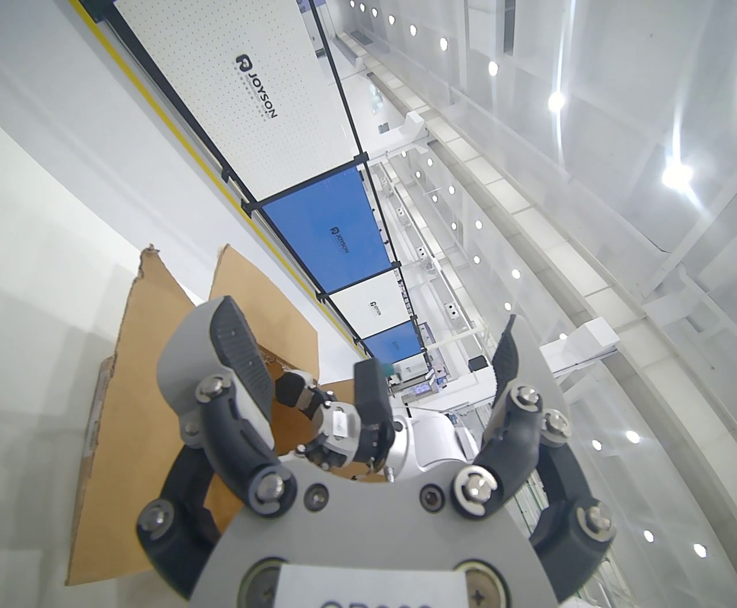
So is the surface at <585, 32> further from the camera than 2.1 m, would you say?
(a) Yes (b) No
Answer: a
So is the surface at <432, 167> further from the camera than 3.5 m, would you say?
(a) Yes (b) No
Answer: a
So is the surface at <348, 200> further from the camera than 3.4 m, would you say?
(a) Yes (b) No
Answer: b
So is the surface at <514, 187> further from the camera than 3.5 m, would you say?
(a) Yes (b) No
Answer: a
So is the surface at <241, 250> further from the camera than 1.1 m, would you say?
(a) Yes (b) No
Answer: a
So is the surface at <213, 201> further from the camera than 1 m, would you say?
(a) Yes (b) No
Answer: a
